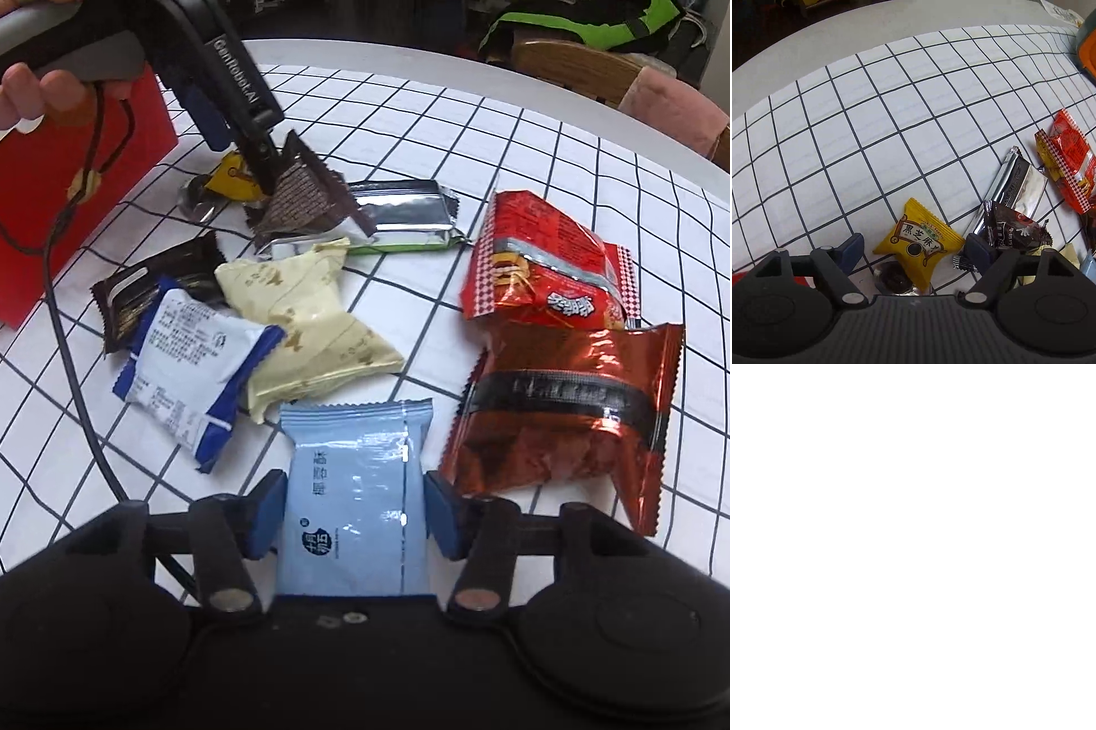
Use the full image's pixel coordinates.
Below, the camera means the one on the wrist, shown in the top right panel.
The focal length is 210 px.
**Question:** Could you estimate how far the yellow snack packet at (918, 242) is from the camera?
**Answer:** The camera is separated from the yellow snack packet at (918, 242) by 152 mm.

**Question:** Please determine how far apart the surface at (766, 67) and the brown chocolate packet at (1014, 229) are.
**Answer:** In the real scene, the surface at (766, 67) and the brown chocolate packet at (1014, 229) are separated by 339 mm, point to point.

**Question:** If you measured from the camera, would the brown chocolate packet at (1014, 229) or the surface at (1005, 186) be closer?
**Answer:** Checking the brown chocolate packet at (1014, 229) against the surface at (1005, 186), the one with less depth is the brown chocolate packet at (1014, 229).

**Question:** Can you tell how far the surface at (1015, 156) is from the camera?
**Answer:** The camera is separated from the surface at (1015, 156) by 176 mm.

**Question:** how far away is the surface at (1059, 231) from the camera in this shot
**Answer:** In this image, the depth of the surface at (1059, 231) is roughly 186 mm.

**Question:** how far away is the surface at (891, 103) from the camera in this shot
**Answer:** The depth of the surface at (891, 103) is 197 mm.

